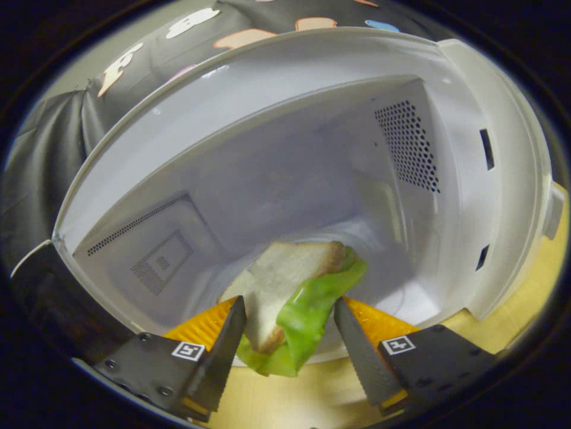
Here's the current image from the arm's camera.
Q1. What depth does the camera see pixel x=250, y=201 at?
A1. ~375 millimetres

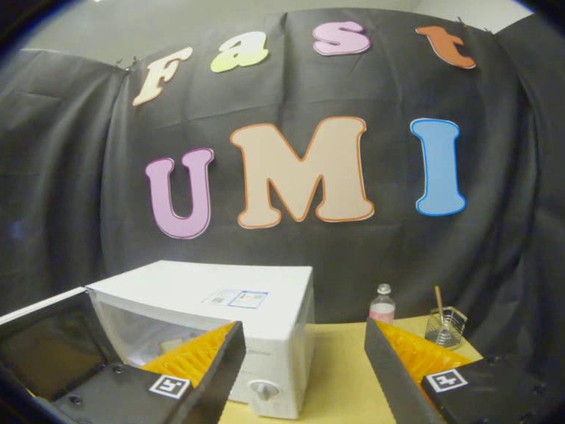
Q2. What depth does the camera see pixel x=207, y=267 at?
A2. ~522 millimetres

